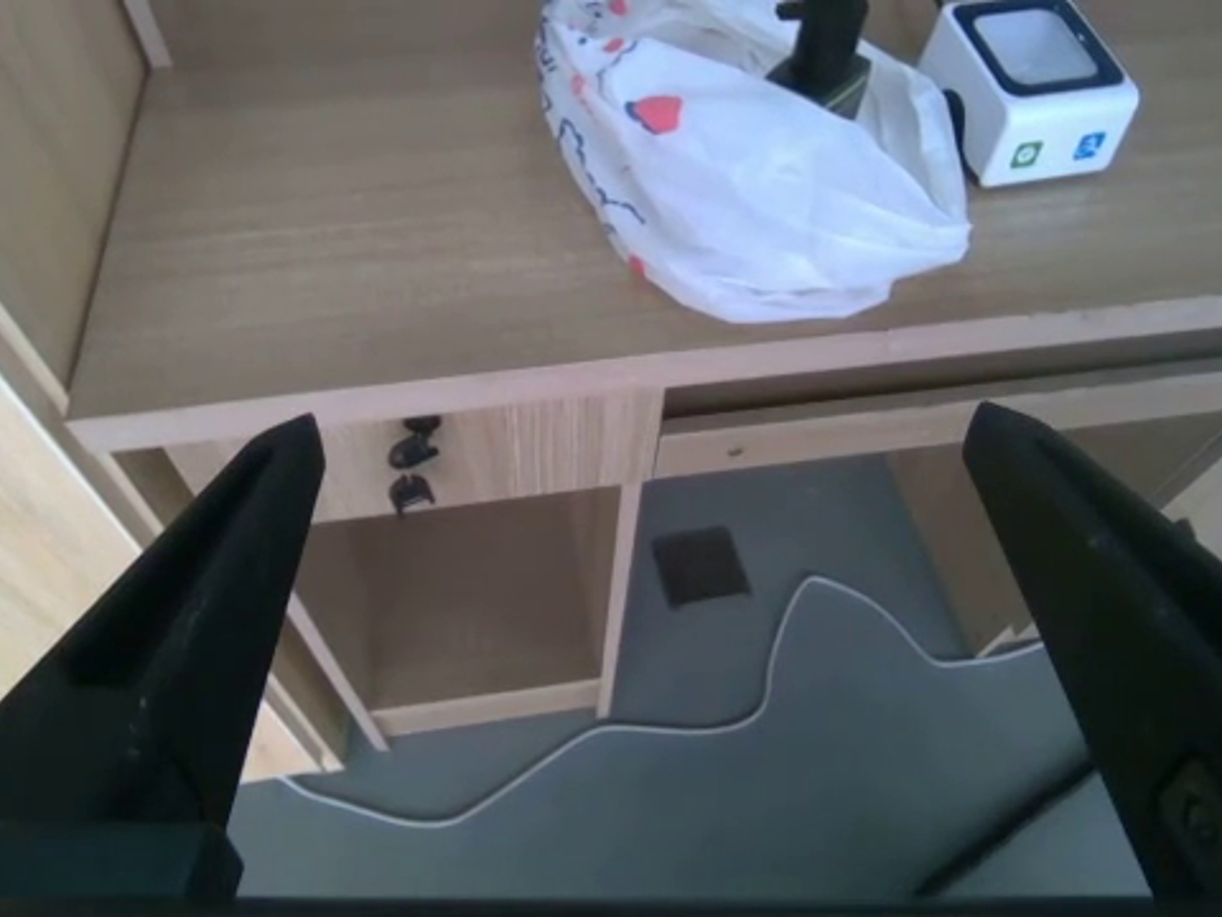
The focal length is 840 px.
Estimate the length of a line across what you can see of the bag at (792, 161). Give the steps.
Physical span ≈ 23.3 cm
Edge pixels: (568, 161), (958, 161)
Span in the image = 958 - 568 = 390 px
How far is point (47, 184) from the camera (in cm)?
44.2
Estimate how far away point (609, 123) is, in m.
0.43
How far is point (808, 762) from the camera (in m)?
1.01
